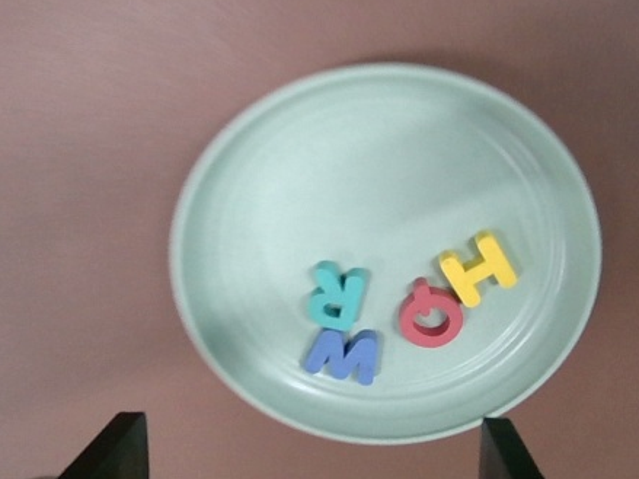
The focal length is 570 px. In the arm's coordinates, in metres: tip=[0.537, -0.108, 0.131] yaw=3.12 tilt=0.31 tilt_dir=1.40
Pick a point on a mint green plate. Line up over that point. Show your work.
Mint green plate: pixel (373, 168)
Where the gripper would land: (341, 256)
Error right in the picture: about 0.016 m
Error up in the picture: about 0.046 m
Picture right, in the arm's axes = (cos(yaw), sin(yaw)) = (cos(3.12), sin(3.12)) = (-1.000, 0.022)
Picture up, in the arm's axes = (-sin(yaw), cos(yaw)) = (-0.022, -1.000)
Move = error right * picture right + error up * picture up = 0.016 * (-1.000, 0.022) + 0.046 * (-0.022, -1.000) = (-0.017, -0.046) m
Target = tip + move = (0.537, -0.108) + (-0.017, -0.046) = (0.520, -0.154) m
Length of the move = sqrt((-0.017)^2 + (-0.046)^2) = 0.049 m
Lined up before moving (within 0.02 m)? 0.049 >= 0.02, so no
